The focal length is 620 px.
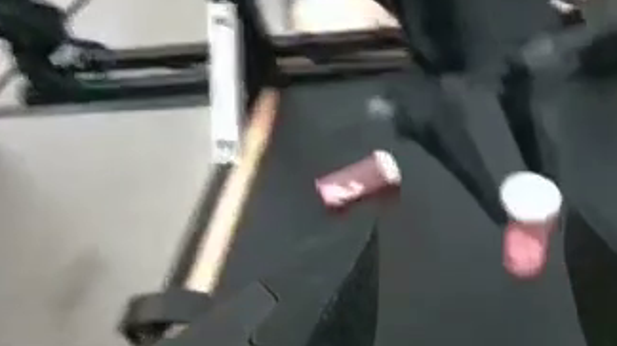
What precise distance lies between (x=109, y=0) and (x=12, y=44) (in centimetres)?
235.7

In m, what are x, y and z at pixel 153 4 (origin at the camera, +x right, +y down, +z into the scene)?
(-0.659, -0.732, 2.749)

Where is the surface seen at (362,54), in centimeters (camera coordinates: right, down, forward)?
(5.8, -12.5, 63.9)

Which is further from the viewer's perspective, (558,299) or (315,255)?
(558,299)

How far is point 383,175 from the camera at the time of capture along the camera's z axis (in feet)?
1.674

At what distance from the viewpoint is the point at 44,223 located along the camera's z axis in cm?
196.6

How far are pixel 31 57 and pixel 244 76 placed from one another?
0.765ft

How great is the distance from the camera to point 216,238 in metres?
0.525

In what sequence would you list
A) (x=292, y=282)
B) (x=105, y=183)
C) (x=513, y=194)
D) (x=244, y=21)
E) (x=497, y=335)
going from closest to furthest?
(x=292, y=282)
(x=513, y=194)
(x=497, y=335)
(x=244, y=21)
(x=105, y=183)

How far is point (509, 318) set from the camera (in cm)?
40.3

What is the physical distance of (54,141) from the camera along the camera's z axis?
7.418ft

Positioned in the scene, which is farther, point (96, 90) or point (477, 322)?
point (96, 90)

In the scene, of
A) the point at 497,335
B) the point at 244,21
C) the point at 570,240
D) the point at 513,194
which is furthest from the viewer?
the point at 244,21

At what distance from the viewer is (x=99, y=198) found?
1983mm

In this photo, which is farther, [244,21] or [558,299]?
[244,21]

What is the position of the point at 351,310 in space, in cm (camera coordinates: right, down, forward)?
(0.6, 1.8, 8.1)

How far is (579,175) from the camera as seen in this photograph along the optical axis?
47.1cm

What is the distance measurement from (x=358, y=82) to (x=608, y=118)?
0.810 feet

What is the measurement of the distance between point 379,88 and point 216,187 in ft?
0.608

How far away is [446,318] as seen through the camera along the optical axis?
1.366ft

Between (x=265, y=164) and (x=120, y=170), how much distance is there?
157.8 cm

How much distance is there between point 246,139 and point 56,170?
1.704 meters

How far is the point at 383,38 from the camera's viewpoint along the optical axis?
639 mm
